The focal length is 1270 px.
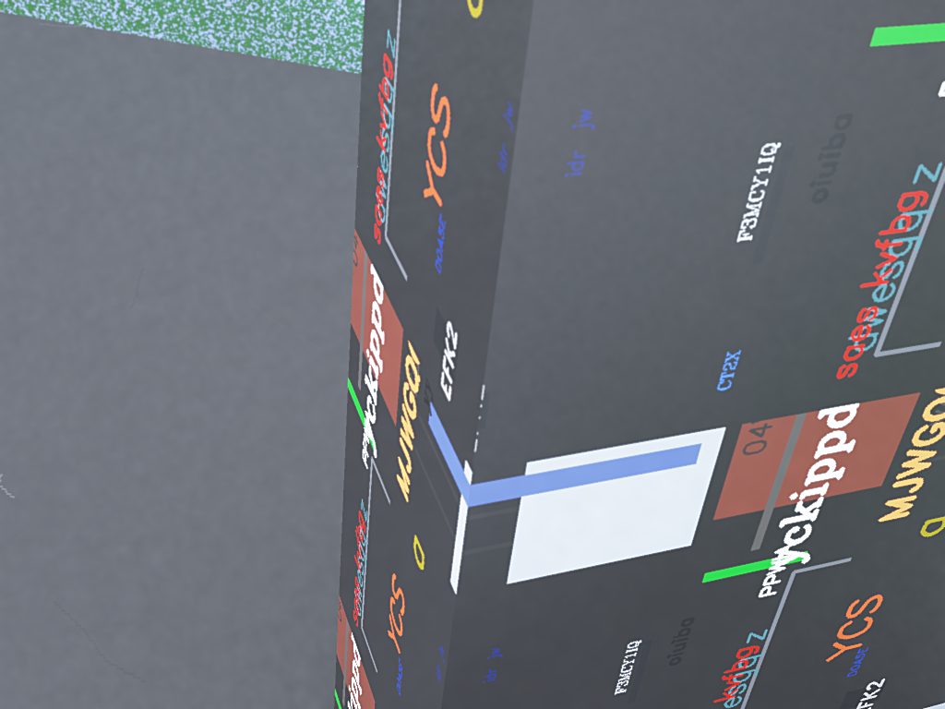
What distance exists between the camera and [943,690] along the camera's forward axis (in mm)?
267

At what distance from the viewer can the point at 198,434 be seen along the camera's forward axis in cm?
40.5

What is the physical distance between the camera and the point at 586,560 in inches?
7.73

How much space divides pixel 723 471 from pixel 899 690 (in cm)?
9.8

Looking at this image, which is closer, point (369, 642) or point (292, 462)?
point (369, 642)

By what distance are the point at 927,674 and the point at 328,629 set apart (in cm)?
16.1

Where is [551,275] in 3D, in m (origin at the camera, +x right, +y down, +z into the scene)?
(0.010, -0.010, 0.157)

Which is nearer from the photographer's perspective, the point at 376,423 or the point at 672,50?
the point at 672,50

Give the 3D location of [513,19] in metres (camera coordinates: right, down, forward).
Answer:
(0.004, -0.036, 0.138)

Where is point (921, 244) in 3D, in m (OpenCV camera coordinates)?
(0.062, -0.015, 0.176)

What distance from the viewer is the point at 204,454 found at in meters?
0.398

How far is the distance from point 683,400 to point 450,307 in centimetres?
3.6

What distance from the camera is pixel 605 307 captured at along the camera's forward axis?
163mm

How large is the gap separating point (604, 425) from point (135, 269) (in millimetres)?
329

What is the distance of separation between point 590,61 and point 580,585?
9.2 cm

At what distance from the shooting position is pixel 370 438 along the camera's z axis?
229 mm

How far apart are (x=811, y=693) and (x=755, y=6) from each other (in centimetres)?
15.4

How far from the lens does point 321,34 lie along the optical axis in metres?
0.850

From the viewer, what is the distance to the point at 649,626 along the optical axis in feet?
0.702

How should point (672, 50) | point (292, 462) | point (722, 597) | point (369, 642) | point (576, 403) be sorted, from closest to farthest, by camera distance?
1. point (672, 50)
2. point (576, 403)
3. point (722, 597)
4. point (369, 642)
5. point (292, 462)

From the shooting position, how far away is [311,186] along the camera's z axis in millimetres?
526

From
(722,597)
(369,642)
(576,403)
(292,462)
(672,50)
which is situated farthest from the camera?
(292,462)
